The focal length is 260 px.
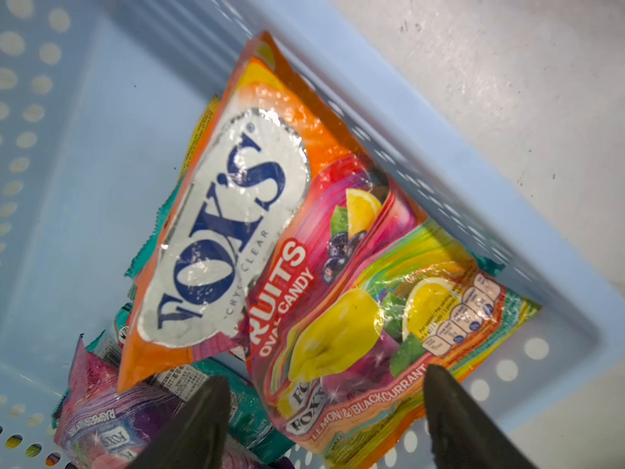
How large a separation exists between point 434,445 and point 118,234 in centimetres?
19.6

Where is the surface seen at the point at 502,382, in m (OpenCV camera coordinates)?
(0.091, 0.066, 0.126)

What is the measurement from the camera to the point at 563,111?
0.139 meters

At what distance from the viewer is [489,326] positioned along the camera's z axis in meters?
0.112

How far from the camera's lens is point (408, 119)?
69mm

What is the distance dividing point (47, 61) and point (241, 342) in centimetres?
16.0

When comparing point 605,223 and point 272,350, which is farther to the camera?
point 605,223

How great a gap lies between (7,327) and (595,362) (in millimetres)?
358

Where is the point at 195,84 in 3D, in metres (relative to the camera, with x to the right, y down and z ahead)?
(-0.062, -0.074, 0.139)

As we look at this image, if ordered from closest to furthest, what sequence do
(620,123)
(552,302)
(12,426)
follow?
(552,302) → (620,123) → (12,426)

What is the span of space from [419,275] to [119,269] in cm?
19.0

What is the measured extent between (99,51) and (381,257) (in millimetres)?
171

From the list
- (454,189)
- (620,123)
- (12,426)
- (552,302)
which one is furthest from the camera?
(12,426)

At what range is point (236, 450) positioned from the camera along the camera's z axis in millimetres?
162

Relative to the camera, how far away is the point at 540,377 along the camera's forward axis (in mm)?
115

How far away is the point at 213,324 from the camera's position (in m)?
0.102

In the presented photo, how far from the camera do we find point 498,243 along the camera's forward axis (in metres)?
0.085

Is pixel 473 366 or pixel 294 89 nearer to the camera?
pixel 294 89

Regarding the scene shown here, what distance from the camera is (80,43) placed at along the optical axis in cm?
13.3

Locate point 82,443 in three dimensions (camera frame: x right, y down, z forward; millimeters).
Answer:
(-133, 113, 151)

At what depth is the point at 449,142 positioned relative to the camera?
0.232 feet

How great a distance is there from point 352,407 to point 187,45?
0.602 feet

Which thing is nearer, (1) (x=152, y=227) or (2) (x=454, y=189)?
(2) (x=454, y=189)
